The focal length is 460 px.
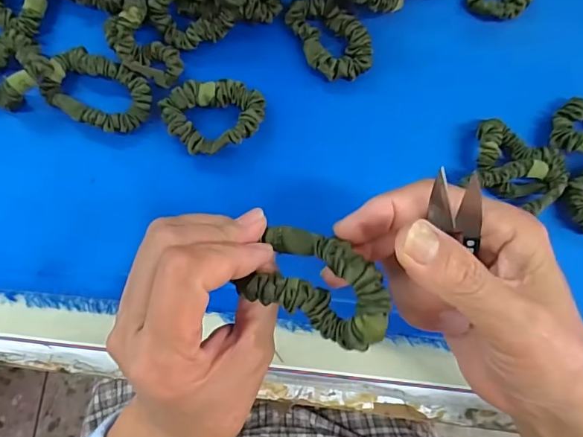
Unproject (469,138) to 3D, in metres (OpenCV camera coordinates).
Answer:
(0.135, -0.061, 0.352)

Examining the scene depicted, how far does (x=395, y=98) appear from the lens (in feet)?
1.154

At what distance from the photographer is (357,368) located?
1.032 feet

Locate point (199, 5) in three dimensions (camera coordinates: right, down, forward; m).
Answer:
(-0.066, -0.152, 0.326)

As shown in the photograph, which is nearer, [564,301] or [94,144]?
[564,301]

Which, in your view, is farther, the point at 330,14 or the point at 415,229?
the point at 330,14

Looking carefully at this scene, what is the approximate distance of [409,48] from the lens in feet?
1.161

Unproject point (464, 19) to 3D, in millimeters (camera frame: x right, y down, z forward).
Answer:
(134, -154, 358)

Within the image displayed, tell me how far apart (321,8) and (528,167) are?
0.184 meters

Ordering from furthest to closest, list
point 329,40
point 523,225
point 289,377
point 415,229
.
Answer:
point 329,40 → point 289,377 → point 523,225 → point 415,229

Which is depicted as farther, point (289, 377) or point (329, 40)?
point (329, 40)

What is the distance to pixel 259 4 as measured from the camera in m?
0.325

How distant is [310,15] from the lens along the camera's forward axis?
0.336 metres

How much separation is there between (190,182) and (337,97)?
126 millimetres

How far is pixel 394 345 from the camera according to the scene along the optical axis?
0.317 m

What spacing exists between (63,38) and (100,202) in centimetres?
12.4

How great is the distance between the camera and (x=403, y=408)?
318 mm

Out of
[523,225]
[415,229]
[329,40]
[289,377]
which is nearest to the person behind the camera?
[415,229]

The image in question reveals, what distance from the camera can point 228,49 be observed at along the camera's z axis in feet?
1.091

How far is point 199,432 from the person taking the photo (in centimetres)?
21.1

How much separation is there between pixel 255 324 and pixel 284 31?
22.4 cm

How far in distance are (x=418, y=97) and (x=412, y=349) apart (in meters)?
0.188

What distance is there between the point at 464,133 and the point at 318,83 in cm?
11.9
